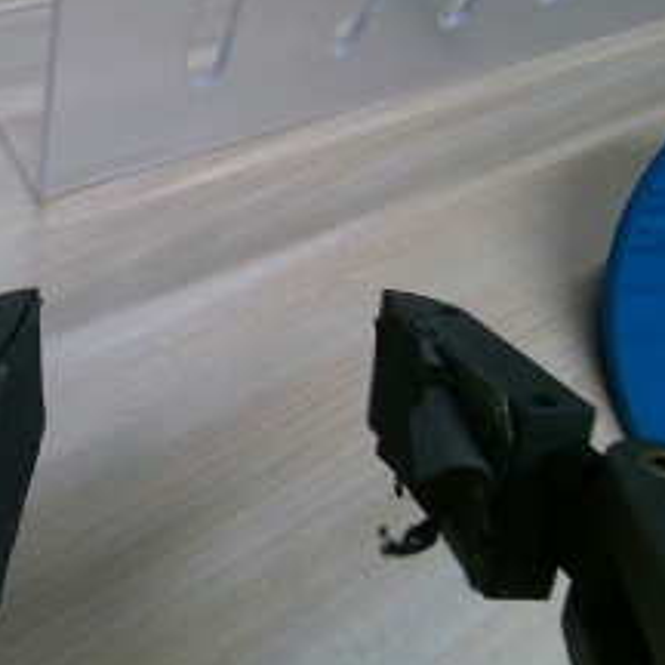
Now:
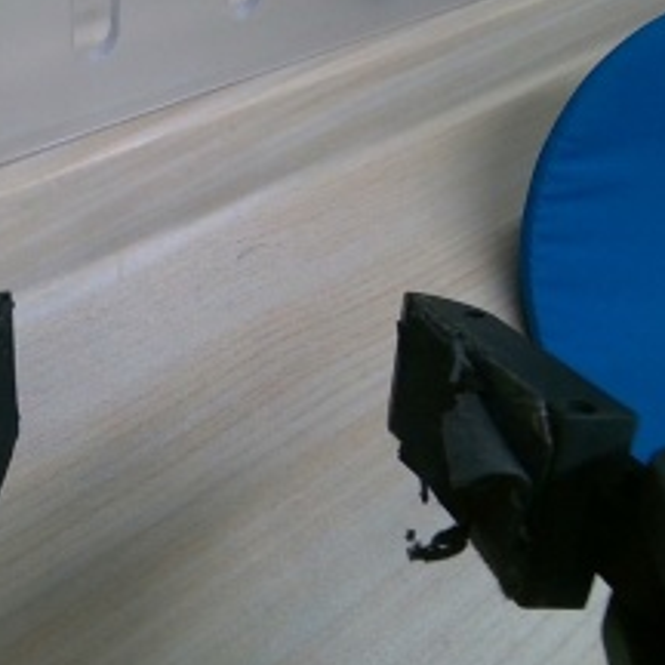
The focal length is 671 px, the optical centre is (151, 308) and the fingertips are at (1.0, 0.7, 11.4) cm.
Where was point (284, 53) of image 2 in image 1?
[367, 93]
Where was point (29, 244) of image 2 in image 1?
[118, 266]
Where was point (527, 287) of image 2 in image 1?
[610, 338]
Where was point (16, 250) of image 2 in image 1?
[107, 271]
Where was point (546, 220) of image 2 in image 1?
[631, 271]
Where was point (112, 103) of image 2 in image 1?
[205, 129]
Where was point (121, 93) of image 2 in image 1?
[215, 121]
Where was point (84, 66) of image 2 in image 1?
[189, 91]
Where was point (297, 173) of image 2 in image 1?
[377, 211]
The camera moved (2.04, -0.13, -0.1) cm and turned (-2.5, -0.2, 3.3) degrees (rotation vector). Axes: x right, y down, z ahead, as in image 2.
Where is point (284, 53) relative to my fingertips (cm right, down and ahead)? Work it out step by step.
In image 1: (367, 93)
Lens distortion: small
Corrected for the turn = (367, 93) rotated by (2.5, 0.2, -3.3) degrees = (359, 48)
Shift in x = 359 - 284 = 75 px
Pixels from centre = 359 - 151 = 208 px
Depth = (focal length * move right - pixels from centre * move ahead) / shift = (671 * 2.04 - 208 * (-0.1)) / 75 = (1368.84 - (-20.8)) / 75 = 1389.64 / 75 = 18.5 cm
Right of the camera = (x - centre x) * depth / focal length = (284 - 151) * 18.5 / 671 = 3.7 cm
Down from the camera = (y - centre y) * depth / focal length = (53 - 308) * 18.5 / 671 = -7.0 cm
Offset = (right, down, depth) - fingertips = (3.7, -7.0, 18.5) - (1.0, 0.7, 11.4) = (2.7, -7.7, 7.1) cm
Is that point where the fingertips would close? no
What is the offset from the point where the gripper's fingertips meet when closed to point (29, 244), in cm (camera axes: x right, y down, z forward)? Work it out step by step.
In image 1: (118, 266)
Lens distortion: small
Corrected for the turn = (118, 266) rotated by (2.5, 0.2, -3.3) degrees = (117, 238)
Shift in x = 117 - 29 = 88 px
Pixels from centre = 117 - 151 = -34 px
Depth = (focal length * move right - pixels from centre * move ahead) / shift = (671 * 2.04 - (-34) * (-0.1)) / 88 = (1368.84 - 3.4) / 88 = 1365.44 / 88 = 15.5 cm
Right of the camera = (x - centre x) * depth / focal length = (29 - 151) * 15.5 / 671 = -2.8 cm
Down from the camera = (y - centre y) * depth / focal length = (244 - 308) * 15.5 / 671 = -1.5 cm
Offset = (right, down, depth) - fingertips = (-2.8, -1.5, 15.5) - (1.0, 0.7, 11.4) = (-3.8, -2.2, 4.1) cm
Is that point where the fingertips would close? no
